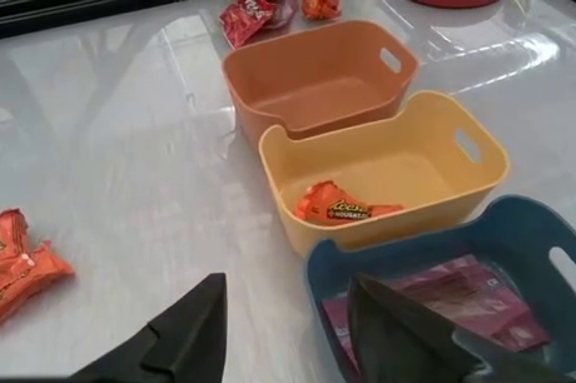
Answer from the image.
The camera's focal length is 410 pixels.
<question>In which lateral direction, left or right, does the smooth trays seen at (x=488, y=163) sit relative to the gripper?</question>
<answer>right</answer>
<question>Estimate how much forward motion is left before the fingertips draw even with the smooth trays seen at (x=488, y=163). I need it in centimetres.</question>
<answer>17.9</answer>
